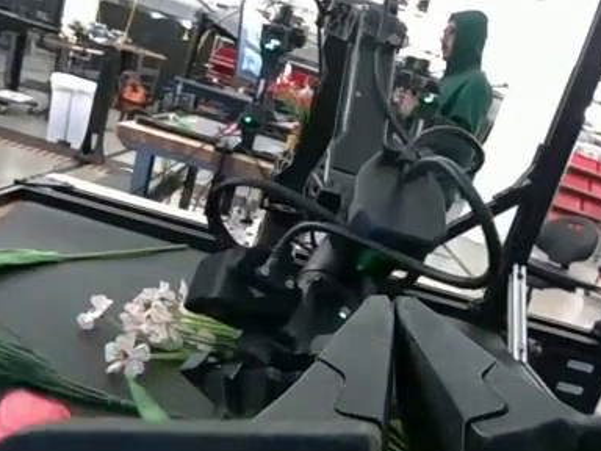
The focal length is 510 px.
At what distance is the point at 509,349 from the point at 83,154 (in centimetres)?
456.6

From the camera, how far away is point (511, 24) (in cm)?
411.0

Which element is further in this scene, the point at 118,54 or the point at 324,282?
the point at 118,54

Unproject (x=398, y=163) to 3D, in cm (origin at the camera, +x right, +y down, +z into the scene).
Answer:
(6.6, -4.2, 33.8)

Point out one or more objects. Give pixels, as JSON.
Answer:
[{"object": "person", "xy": [462, 82]}]

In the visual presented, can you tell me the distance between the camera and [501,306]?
76.6 centimetres

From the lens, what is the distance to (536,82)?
13.592 feet

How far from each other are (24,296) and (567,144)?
723mm

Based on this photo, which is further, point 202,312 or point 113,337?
point 113,337

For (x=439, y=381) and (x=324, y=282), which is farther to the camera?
(x=324, y=282)

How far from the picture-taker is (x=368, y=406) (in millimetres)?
61

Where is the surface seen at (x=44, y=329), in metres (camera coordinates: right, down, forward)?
(-0.224, 0.092, 0.467)

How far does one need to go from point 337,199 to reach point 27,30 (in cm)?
545.6

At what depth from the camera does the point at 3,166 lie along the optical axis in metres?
3.693

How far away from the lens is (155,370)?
45.0cm

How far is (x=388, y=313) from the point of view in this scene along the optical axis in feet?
0.301

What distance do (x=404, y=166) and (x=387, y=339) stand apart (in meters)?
0.270

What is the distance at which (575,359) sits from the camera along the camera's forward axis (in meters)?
0.792
